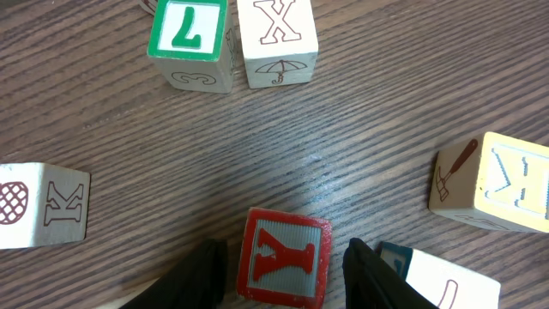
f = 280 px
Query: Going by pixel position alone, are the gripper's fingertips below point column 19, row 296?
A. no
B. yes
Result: A
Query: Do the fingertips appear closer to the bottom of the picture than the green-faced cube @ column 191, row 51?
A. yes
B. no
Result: A
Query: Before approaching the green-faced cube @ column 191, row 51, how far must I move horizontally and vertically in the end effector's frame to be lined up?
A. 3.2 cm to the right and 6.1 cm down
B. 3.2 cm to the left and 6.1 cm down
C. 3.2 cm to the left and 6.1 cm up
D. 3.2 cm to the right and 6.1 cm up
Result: C
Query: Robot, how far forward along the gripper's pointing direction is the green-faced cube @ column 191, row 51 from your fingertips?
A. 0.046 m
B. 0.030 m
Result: A
